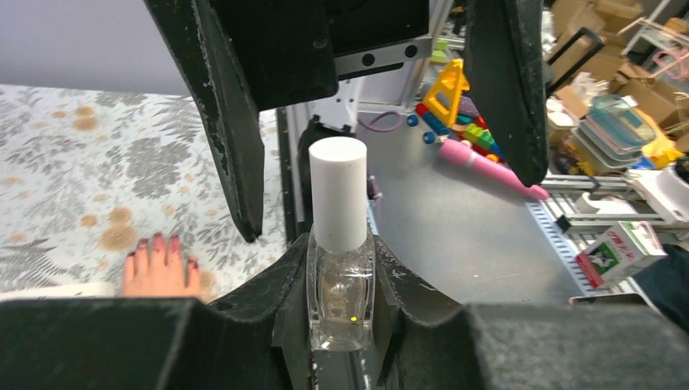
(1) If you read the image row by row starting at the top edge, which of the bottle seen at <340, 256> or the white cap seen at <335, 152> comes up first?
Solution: the white cap
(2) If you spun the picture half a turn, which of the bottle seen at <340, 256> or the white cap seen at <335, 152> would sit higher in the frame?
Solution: the bottle
